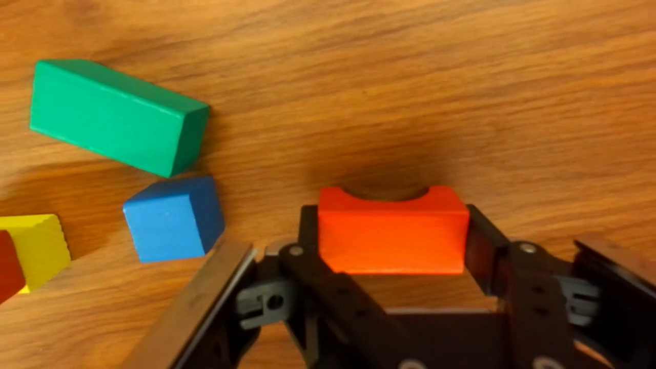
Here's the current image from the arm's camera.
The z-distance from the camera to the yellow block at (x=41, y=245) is 0.186 m.
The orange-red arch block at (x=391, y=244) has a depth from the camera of 0.151 m.
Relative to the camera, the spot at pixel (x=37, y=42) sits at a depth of 0.170 m.
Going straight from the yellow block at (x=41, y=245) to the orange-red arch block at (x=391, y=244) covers 0.171 m.
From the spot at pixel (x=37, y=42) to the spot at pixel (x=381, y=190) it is 0.172 m.
